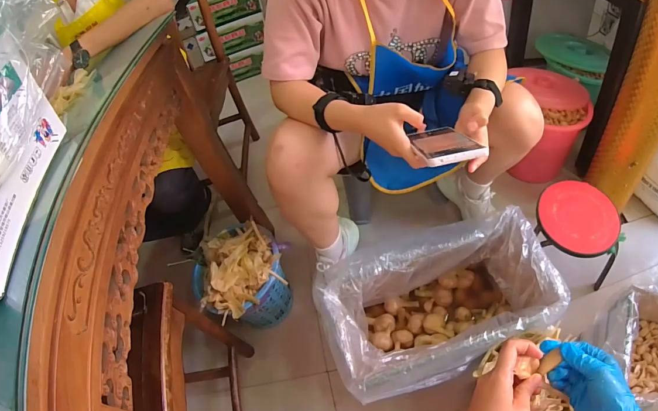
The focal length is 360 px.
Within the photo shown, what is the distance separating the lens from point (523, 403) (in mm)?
271

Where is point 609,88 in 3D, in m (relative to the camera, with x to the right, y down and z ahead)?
(0.727, -0.352, 0.719)

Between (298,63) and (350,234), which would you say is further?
(350,234)

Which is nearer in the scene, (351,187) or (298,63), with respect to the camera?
(298,63)

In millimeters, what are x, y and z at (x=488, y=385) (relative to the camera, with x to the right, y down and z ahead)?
(143, 170, 282)

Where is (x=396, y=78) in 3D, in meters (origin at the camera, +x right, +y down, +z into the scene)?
(0.125, -0.258, 0.686)

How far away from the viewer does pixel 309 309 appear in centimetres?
96.8

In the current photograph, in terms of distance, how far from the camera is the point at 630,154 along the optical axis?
2.106 ft

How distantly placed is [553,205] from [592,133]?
0.411 m

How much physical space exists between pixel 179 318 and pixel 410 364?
18.35 inches

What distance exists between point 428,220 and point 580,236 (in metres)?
0.463

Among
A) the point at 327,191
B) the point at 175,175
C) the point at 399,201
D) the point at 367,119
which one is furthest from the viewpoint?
the point at 399,201

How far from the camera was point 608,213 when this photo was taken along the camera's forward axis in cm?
67.0

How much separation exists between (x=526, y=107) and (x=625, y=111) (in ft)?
1.126

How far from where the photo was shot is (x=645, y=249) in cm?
79.0

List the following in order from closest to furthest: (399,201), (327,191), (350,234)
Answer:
(327,191), (350,234), (399,201)

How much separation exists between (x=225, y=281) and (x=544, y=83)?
3.405 ft

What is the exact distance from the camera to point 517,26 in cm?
115.8

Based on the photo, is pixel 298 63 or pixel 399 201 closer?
pixel 298 63

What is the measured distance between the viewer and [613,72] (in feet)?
2.205

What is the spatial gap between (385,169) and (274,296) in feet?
1.358

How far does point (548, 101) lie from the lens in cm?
86.6

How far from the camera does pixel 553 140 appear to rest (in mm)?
831
